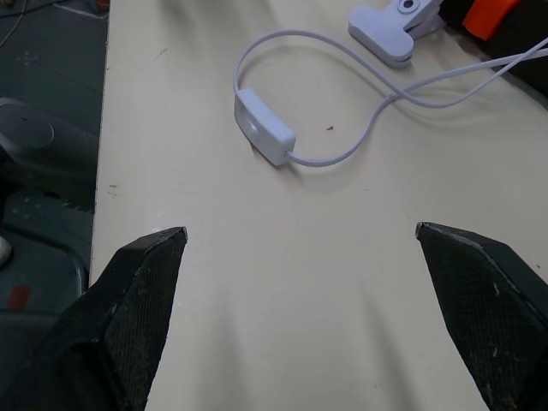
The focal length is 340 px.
Point (209, 205) nearer to the lens than point (28, 136)? Answer yes or no.
Yes
Please identify which of point (241, 30) and point (328, 149) is nearest the camera.
Point (328, 149) sits closer.
How far does point (336, 202) lie from the point of view of this shot? No need to be exact.
I'd say 23 cm.
How far away from the viewer does point (355, 384) sit? No need to be exact.
18 cm or so.
